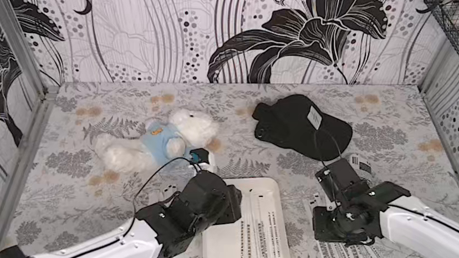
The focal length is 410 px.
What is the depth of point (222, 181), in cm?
67.1
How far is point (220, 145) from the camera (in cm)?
110.9
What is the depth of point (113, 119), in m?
1.172
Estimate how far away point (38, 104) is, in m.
1.267
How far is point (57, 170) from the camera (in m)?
1.059
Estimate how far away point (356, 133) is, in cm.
112.5
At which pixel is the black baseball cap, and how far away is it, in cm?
(295, 122), 107.4 cm
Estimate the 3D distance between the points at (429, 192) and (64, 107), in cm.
102.4
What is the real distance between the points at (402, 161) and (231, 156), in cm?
45.4
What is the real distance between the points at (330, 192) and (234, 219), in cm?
18.1
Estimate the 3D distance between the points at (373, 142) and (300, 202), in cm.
29.3
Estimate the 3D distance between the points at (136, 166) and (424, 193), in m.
0.713
